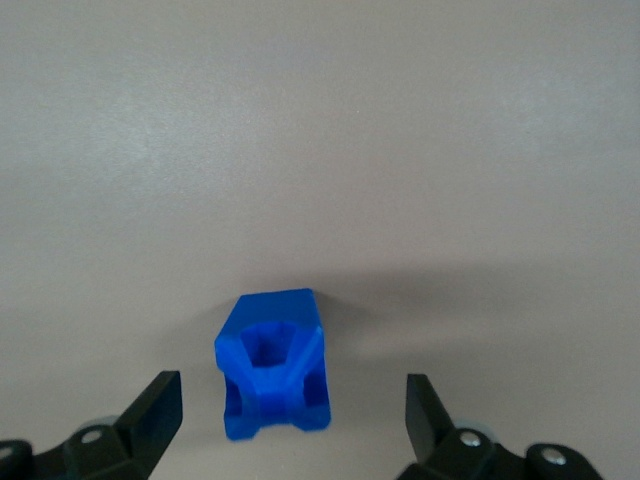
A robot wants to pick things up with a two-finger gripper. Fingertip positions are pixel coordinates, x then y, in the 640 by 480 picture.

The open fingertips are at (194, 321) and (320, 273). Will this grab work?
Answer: No

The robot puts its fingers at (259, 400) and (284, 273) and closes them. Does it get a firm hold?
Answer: No

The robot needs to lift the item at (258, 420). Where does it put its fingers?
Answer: [[202, 374], [347, 357]]

